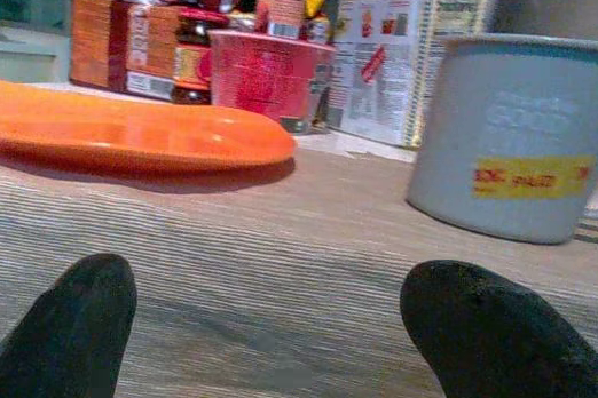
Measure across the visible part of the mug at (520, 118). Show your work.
Actual span ≈ 8.0 cm
Edge pixels: (490, 235), (542, 37)
Apparent span = √((542 − 490)² + (235 − 37)²) = 205 px
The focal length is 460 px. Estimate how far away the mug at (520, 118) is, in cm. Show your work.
Distance = focal length × actual span / apparent span = 460 × 8.0 / 205 = 18.0 cm
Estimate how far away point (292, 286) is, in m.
0.17
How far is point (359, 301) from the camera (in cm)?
16.6
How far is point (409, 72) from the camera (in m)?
0.45
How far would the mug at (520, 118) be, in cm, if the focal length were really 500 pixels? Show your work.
Distance = focal length × actual span / apparent span = 500 × 8.0 / 205 = 19.5 cm
